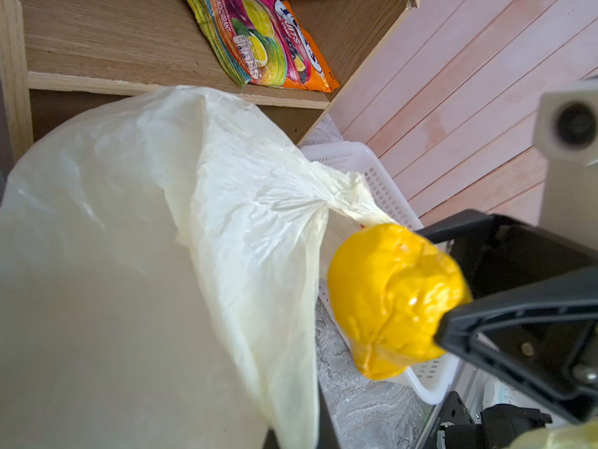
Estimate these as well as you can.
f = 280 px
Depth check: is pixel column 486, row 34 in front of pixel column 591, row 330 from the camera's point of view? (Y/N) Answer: N.
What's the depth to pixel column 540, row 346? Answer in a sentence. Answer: Measured from the camera, pixel column 540, row 346 is 13.2cm away.
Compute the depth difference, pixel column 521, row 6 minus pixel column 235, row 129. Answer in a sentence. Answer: From the viewpoint, pixel column 521, row 6 is farther than pixel column 235, row 129 by approximately 41.4cm.
